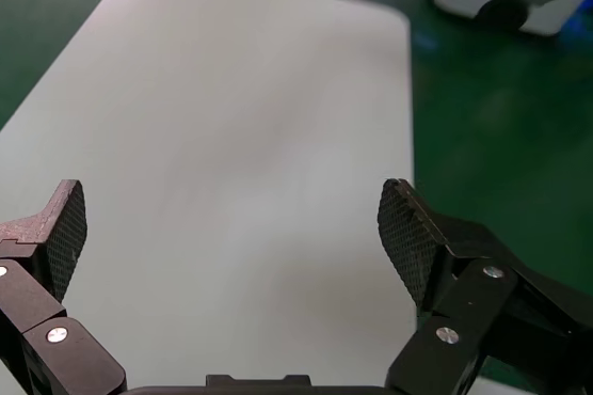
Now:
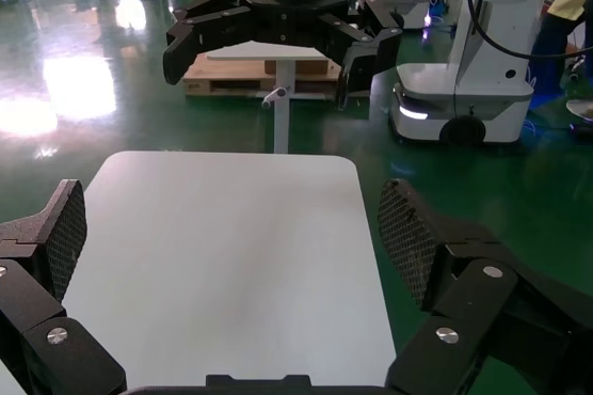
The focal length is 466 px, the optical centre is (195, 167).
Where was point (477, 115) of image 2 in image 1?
out of view
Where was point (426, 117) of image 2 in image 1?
out of view
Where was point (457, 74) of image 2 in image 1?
out of view
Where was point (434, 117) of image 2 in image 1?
out of view
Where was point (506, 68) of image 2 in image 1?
out of view
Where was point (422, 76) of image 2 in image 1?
out of view
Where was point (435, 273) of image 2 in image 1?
on the gripper
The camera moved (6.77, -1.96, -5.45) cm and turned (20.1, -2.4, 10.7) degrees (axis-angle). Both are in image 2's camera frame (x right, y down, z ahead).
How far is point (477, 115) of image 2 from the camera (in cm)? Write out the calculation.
Match in image 1: out of view, so can't triangulate
Depth: about 158.2 cm
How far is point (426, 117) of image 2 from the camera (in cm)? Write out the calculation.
Match in image 1: out of view, so can't triangulate
Depth: about 163.5 cm
